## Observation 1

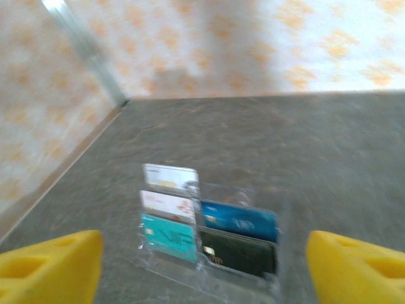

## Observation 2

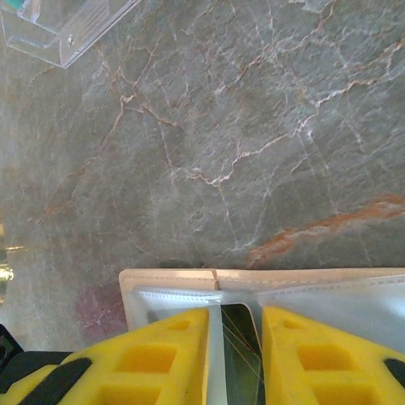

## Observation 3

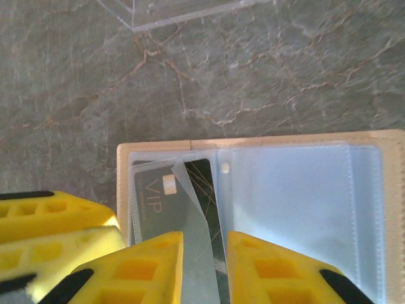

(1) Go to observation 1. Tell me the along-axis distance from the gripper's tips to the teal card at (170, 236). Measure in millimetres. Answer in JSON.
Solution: {"answer_mm": 174}
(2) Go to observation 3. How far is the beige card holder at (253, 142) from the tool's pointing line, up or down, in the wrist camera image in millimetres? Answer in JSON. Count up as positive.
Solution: {"up_mm": 20}
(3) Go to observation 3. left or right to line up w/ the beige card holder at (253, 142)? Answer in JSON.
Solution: {"answer": "right"}
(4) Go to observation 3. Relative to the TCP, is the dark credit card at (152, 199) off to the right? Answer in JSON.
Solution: {"answer": false}
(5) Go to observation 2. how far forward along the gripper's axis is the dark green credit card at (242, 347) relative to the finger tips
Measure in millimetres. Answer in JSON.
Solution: {"answer_mm": 5}
